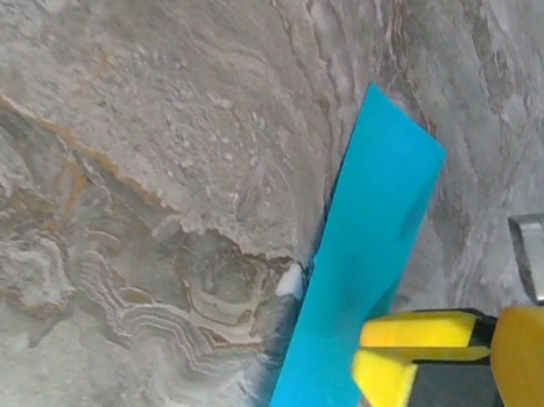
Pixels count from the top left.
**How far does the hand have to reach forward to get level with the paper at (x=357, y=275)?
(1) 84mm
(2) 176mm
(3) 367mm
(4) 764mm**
2

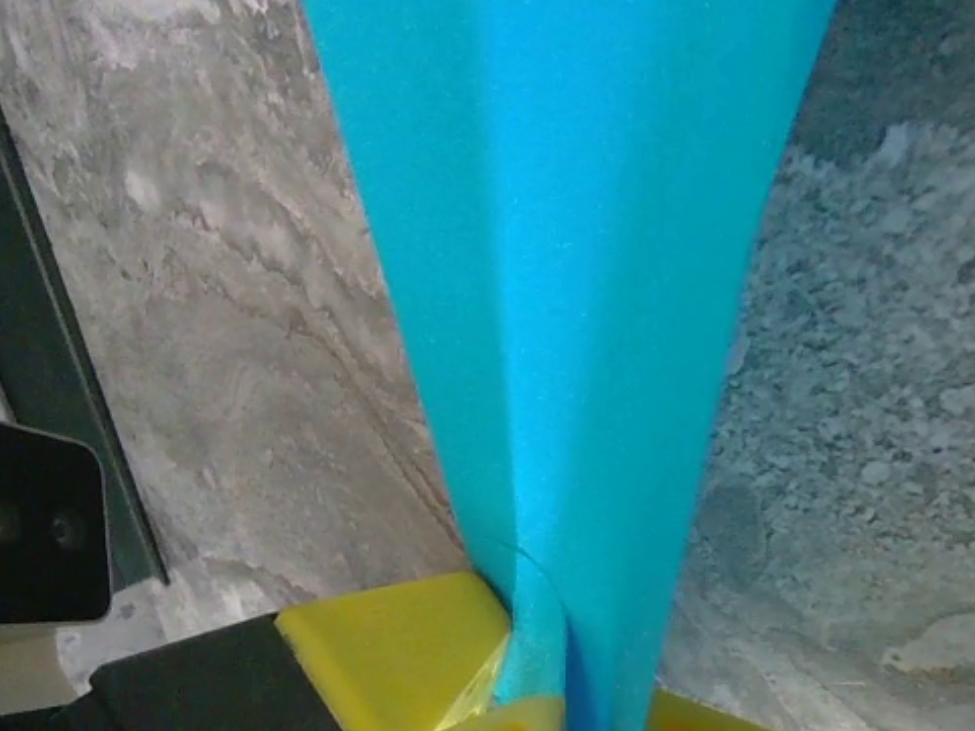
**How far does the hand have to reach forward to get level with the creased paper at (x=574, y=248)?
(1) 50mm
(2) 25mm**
2

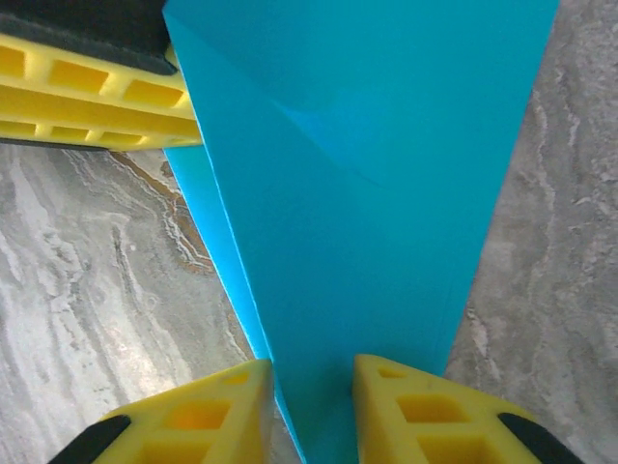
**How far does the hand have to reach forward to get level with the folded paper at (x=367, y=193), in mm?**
15mm.

